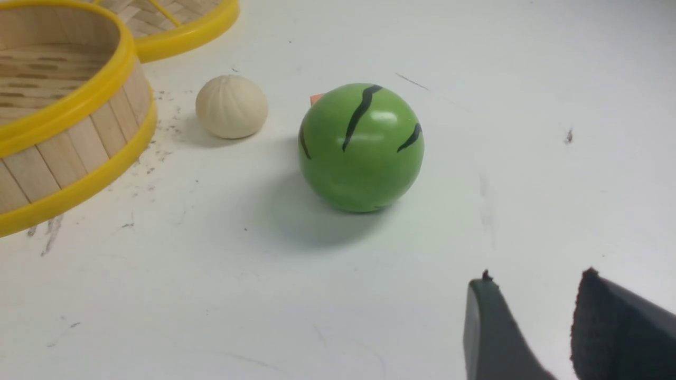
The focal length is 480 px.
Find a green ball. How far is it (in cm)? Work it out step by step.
Pixel: (360, 135)
Edges: (361, 83), (361, 211)
Span in the image = 211 - 83 = 128 px
Physical span ≈ 7.4 cm
Depth = focal length × physical span / span in the image = 480 × 7.4 / 128 = 27.8 cm
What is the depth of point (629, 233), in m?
0.284
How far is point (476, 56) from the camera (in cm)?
44.5
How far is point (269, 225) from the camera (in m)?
0.299
